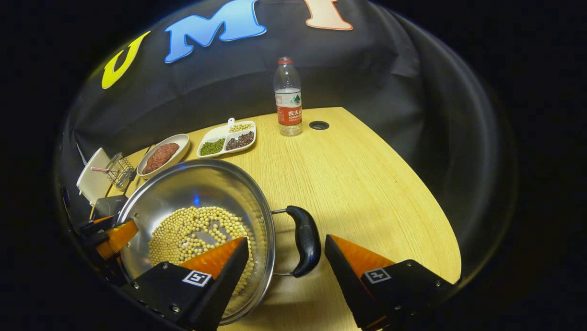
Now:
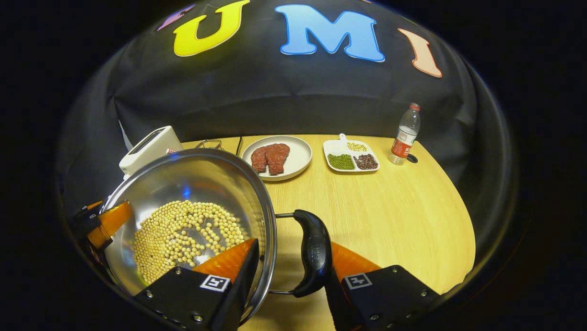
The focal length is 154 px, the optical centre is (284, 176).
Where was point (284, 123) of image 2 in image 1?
[180, 123]
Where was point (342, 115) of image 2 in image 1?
[228, 100]
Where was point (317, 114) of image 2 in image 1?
[204, 106]
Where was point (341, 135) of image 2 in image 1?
[230, 120]
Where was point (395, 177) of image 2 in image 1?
[278, 151]
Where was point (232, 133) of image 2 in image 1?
[149, 142]
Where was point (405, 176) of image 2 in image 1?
[298, 147]
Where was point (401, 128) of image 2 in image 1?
[275, 90]
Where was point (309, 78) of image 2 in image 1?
[188, 75]
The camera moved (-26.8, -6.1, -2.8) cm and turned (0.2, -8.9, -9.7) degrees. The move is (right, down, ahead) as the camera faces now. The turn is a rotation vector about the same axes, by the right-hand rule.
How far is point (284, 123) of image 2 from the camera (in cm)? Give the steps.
Same point in image 1: (180, 123)
Lens distortion: too large to triangulate
Depth by eye: about 52.6 cm
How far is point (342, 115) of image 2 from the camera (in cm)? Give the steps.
Same point in image 1: (228, 100)
Lens distortion: too large to triangulate
Depth by eye: about 47.5 cm
